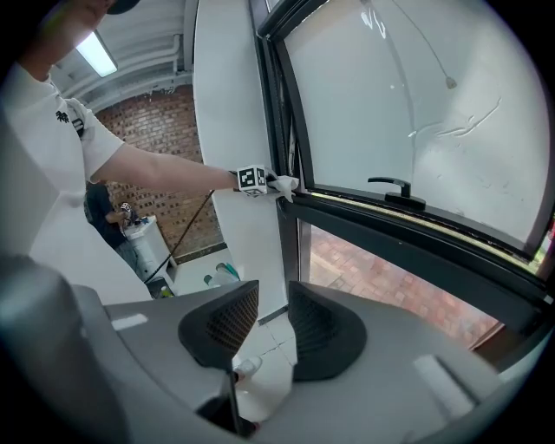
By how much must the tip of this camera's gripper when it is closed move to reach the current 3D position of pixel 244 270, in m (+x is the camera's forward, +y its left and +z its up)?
(0.519, 0.152, -0.208)

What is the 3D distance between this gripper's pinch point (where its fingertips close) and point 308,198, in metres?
0.371

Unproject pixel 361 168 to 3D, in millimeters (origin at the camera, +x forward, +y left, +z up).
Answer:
(351, -265, 155)

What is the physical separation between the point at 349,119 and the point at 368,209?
280 millimetres

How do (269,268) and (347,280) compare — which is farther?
(347,280)

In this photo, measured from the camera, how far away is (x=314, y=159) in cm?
50.5

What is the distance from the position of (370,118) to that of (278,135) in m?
0.312

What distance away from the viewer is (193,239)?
156.7 centimetres

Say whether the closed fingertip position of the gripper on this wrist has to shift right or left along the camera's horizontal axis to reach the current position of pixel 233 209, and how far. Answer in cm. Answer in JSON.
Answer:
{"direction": "left", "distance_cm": 16.2}

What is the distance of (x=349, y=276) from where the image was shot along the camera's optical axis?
3.909 ft

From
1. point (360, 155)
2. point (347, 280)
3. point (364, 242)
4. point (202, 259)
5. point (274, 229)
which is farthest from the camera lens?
point (202, 259)

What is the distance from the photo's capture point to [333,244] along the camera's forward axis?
166.7 cm

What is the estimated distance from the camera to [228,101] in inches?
14.51

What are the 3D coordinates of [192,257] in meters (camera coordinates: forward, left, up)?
(1.611, 1.152, -0.551)

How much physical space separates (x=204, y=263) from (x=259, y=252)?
132.0 centimetres

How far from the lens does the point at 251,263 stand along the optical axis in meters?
0.632

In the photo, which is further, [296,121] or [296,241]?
[296,241]

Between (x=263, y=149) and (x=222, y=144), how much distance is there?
161 mm

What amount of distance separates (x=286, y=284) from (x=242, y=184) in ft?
2.358

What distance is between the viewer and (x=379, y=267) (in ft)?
3.869

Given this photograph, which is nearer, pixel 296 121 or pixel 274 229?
pixel 296 121

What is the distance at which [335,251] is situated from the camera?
1545 mm

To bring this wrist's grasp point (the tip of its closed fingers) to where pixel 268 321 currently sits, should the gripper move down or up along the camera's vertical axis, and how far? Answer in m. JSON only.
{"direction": "down", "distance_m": 0.725}

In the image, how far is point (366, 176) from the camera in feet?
1.136

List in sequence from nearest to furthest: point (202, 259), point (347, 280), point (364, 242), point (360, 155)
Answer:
1. point (364, 242)
2. point (360, 155)
3. point (347, 280)
4. point (202, 259)

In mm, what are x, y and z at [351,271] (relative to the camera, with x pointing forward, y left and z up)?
(1237, -815, -574)

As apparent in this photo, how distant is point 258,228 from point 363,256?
144.8cm
